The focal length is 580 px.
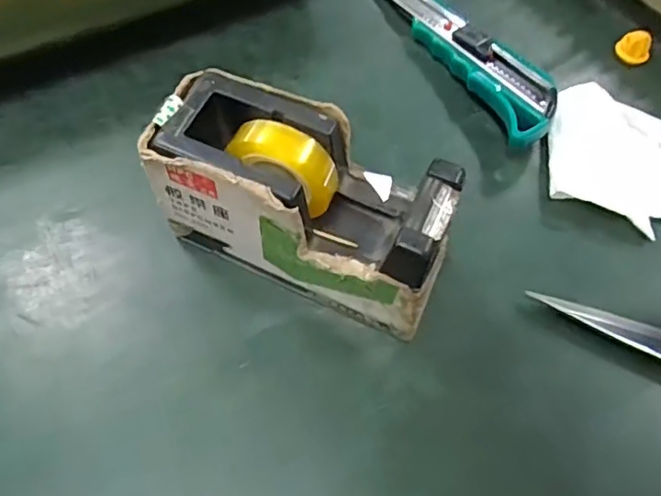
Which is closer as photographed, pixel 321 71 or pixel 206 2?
pixel 321 71

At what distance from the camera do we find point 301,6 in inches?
15.67

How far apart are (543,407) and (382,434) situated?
75 millimetres

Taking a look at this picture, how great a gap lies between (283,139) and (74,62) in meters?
0.212

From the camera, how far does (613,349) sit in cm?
28.7

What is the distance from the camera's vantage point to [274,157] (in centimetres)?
24.1

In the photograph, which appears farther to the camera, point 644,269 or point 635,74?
point 635,74

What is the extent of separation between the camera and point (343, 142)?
0.871ft

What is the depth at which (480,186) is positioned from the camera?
1.097ft

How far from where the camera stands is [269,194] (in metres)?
0.231

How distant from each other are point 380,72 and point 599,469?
9.90 inches

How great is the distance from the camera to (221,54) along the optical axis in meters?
0.371

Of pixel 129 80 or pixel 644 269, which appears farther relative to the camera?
pixel 129 80

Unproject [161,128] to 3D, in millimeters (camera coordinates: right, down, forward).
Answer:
(-72, -51, 243)

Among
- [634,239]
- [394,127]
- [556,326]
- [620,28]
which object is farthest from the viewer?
[620,28]

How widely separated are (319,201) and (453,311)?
0.095 meters

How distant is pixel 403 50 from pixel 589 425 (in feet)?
0.804

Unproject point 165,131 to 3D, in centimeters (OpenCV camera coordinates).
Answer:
(-7.0, -4.9, 24.4)

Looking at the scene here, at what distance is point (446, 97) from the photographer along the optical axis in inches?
14.39

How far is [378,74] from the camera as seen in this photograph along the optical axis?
0.372 metres

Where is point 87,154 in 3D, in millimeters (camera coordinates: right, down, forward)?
(-141, -54, 332)

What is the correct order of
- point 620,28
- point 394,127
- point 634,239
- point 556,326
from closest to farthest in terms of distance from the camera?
1. point 556,326
2. point 634,239
3. point 394,127
4. point 620,28

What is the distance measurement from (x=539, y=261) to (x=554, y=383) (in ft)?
0.220
